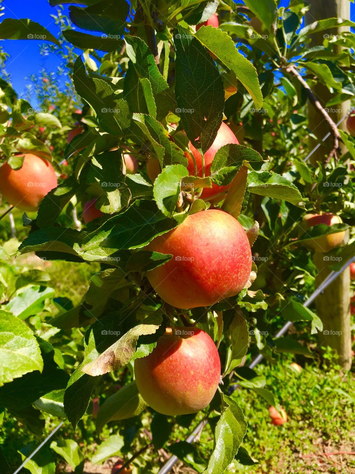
Prompt: Need the farther of the red apple at (202, 260) and the tree branch at (320, 110) from the camera.
A: the red apple
B: the tree branch
Response: B

Prompt: How much distance separates the camera from the green leaf at (197, 91)?
A: 42.2 cm
B: 73.6 cm
Response: A

Prompt: How far off is the spot at (17, 330) from whoever took this picture?
A: 43.2 cm
B: 22.2 cm
C: 11.4 cm
D: 84.1 cm
Response: A

Prompt: In three-dimensional space, how far apart are the tree branch at (320, 110) and the spot at (17, 330)?
A: 29.0 cm
B: 14.0 cm
C: 124.0 cm
D: 60.0 cm
Response: D

